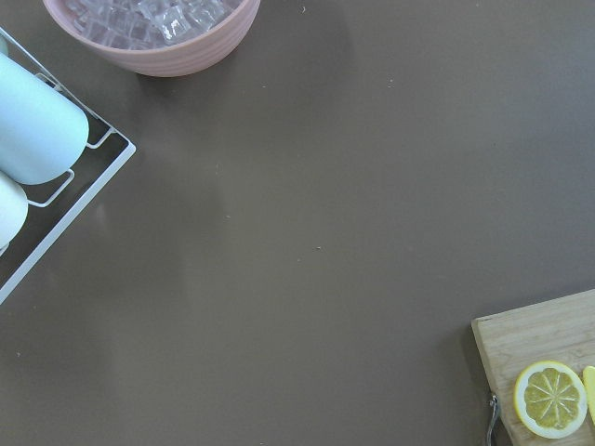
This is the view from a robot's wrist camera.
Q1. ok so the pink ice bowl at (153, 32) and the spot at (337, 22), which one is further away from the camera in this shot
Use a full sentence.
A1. In this photo, of the pink ice bowl at (153, 32) and the spot at (337, 22), the more distant one is the spot at (337, 22).

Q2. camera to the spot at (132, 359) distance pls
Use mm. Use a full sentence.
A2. The distance between the lens and the spot at (132, 359) is 384 millimetres.

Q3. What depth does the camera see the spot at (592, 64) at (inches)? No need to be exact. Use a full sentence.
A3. Measured from the camera, the spot at (592, 64) is 17 inches away.

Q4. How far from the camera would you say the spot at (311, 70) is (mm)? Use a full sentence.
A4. The estimated depth of the spot at (311, 70) from the camera is 439 millimetres.

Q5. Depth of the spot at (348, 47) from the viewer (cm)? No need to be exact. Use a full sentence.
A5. The spot at (348, 47) has a depth from the camera of 44 centimetres.

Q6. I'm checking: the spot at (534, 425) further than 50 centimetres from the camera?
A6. no

